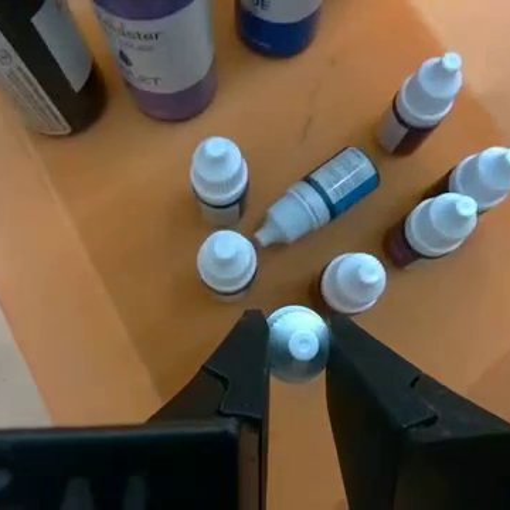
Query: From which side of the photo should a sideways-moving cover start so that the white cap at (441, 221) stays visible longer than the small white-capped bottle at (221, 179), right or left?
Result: left
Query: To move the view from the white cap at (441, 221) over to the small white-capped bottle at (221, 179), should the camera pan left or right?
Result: left
